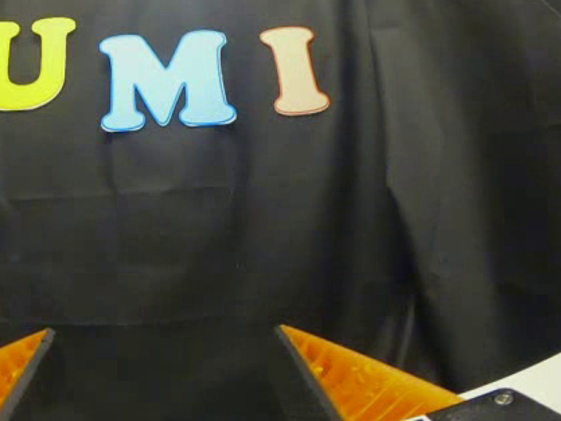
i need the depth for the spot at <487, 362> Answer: 84.2 centimetres
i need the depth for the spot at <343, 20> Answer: 122.6 centimetres
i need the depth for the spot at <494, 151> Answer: 89.3 centimetres
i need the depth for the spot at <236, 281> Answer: 108.0 centimetres
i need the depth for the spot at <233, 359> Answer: 107.1 centimetres
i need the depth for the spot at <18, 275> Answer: 92.2 centimetres
